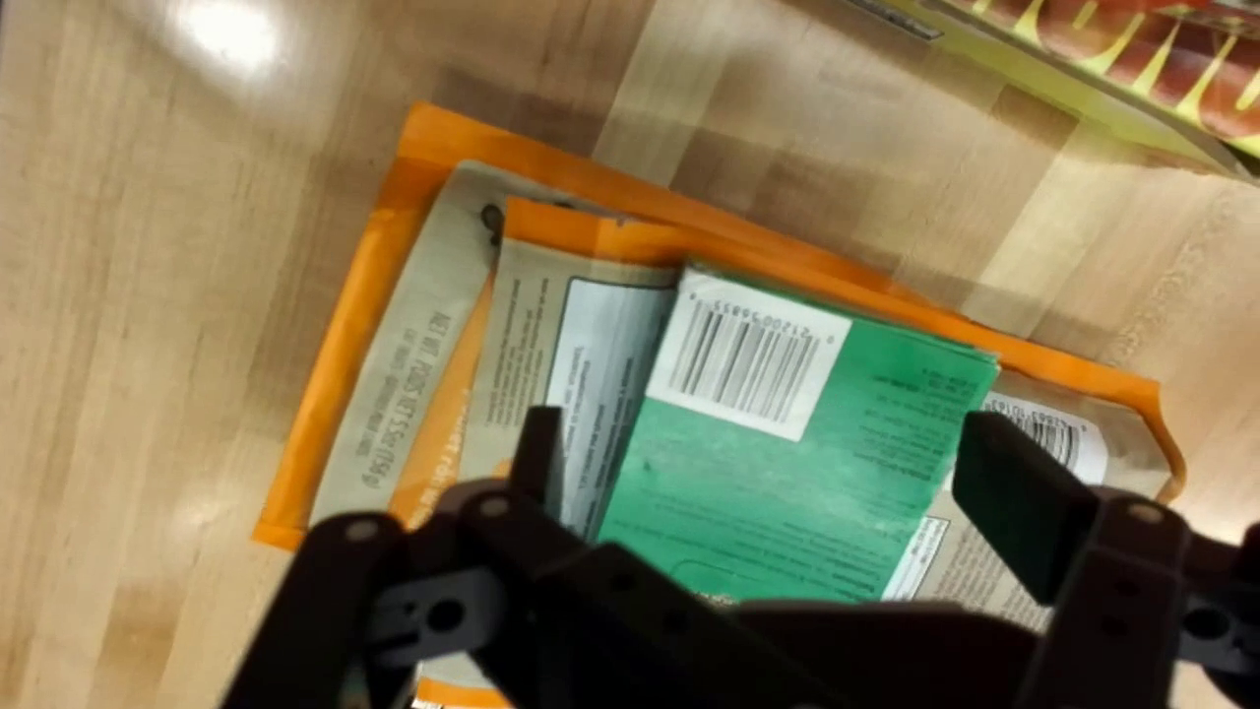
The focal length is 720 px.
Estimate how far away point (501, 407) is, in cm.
20.1
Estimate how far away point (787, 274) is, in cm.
20.7
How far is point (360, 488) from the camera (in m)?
0.21
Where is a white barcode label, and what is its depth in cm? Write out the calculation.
Pixel: (750, 346)
Endpoints: (666, 332), (825, 381)
Span in the image = sqrt((825 - 666)^2 + (381 - 332)^2) = 166 px
Actual span ≈ 4.4 cm
Distance = focal length * actual span / span in the image = 720 * 4.4 / 166 = 19.1 cm
